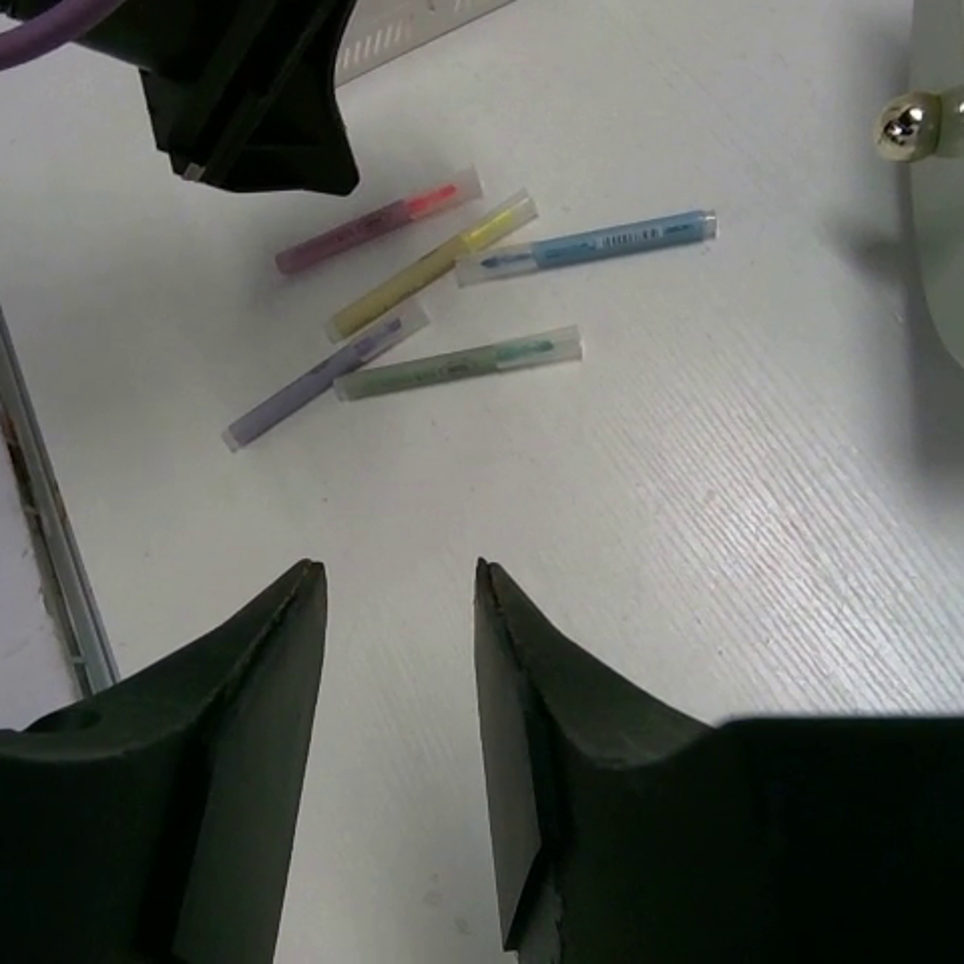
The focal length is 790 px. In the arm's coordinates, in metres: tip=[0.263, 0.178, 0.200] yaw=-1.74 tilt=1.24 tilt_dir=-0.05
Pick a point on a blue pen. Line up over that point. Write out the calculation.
Blue pen: at (697, 225)
Where the gripper would land: (558, 679)
Gap right in the image ≈ 0.072 m
Gap up in the image ≈ 0.192 m
Image right, in the arm's axes = (cos(yaw), sin(yaw)) = (cos(-1.74), sin(-1.74)) = (-0.168, -0.986)
Image up, in the arm's axes = (-sin(yaw), cos(yaw)) = (0.986, -0.168)
Move = gap right · image right + gap up · image up = 0.072 · (-0.168, -0.986) + 0.192 · (0.986, -0.168) = (0.177, -0.103) m
Goal = tip + move = (0.263, 0.178) + (0.177, -0.103) = (0.440, 0.075) m
Distance to move = √(0.177² + (-0.103)²) = 0.205 m
Already lined up (within 0.02 m)? 0.205 ≥ 0.02, so no
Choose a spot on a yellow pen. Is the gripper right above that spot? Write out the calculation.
Yellow pen: at (519, 209)
Where the gripper would land: (558, 679)
Gap right in the image ≈ -0.008 m
Gap up in the image ≈ 0.221 m
Image right, in the arm's axes = (cos(yaw), sin(yaw)) = (cos(-1.74), sin(-1.74)) = (-0.168, -0.986)
Image up, in the arm's axes = (-sin(yaw), cos(yaw)) = (0.986, -0.168)
Move = gap right · image right + gap up · image up = -0.008 · (-0.168, -0.986) + 0.221 · (0.986, -0.168) = (0.219, -0.029) m
Goal = tip + move = (0.263, 0.178) + (0.219, -0.029) = (0.482, 0.149) m
Distance to move = √(0.219² + (-0.029)²) = 0.221 m
Lined up (within 0.02 m)? 0.221 ≥ 0.02, so no
